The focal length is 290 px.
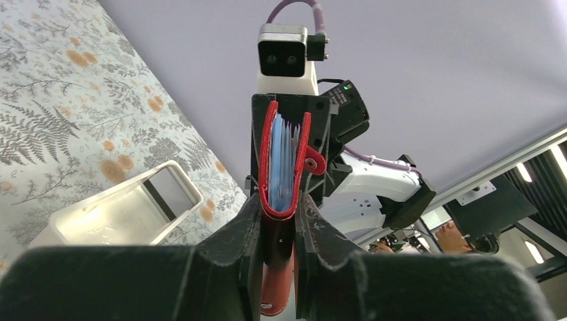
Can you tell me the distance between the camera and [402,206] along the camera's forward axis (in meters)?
0.525

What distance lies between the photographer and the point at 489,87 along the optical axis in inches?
29.16

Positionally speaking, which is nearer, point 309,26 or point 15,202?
point 15,202

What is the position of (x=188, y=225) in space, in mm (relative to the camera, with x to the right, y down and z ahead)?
(-190, 122, 568)

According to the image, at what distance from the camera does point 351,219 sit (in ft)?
1.787

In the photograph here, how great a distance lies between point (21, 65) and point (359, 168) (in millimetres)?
545

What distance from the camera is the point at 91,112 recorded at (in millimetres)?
514

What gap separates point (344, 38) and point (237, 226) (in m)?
0.758

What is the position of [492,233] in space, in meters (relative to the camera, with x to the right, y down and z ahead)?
(0.639, 0.216, 0.876)

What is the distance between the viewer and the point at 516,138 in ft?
2.524

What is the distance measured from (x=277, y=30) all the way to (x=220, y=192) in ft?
1.848

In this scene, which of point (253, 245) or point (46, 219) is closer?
point (253, 245)

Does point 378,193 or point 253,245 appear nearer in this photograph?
point 253,245

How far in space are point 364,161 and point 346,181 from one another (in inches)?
2.34

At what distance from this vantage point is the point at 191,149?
2.456 feet

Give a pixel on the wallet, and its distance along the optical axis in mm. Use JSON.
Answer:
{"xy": [274, 167], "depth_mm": 125}

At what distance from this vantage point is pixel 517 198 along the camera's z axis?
872 millimetres

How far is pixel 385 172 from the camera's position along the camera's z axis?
470 mm
